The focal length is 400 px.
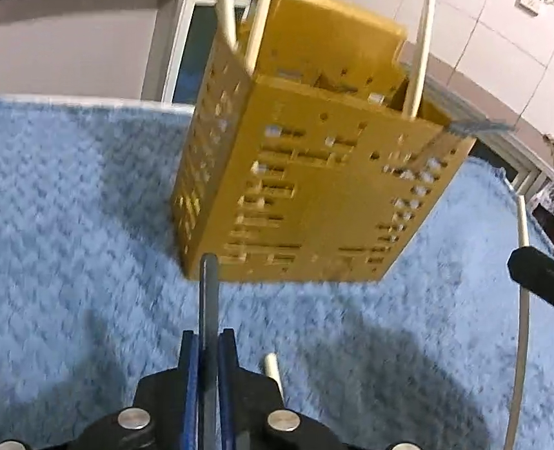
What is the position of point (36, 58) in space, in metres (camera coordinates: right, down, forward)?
(-0.587, -0.436, 0.812)

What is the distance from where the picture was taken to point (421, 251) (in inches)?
13.68

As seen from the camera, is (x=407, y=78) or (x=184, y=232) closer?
(x=184, y=232)

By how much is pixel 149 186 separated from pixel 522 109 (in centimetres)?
158.3

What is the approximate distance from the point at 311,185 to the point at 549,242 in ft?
1.72

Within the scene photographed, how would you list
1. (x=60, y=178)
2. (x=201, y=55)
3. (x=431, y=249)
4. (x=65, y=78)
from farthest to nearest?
1. (x=201, y=55)
2. (x=65, y=78)
3. (x=431, y=249)
4. (x=60, y=178)

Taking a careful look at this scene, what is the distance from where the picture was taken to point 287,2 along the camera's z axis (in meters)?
0.20

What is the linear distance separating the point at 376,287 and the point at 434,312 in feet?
0.18

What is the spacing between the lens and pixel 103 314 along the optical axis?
19.0 cm

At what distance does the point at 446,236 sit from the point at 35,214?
1.203 ft

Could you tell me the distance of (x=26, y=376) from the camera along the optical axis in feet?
0.48

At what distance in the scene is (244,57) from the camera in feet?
0.57

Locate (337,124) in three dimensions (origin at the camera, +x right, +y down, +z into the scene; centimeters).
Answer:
(2.9, -4.6, 18.0)

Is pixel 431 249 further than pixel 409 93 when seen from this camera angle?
Yes

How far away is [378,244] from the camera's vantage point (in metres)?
0.26

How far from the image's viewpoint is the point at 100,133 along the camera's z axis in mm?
300

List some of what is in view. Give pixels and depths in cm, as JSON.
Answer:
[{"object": "yellow slotted utensil holder", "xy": [311, 196], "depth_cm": 20.9}]

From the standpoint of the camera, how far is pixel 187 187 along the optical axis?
236 mm
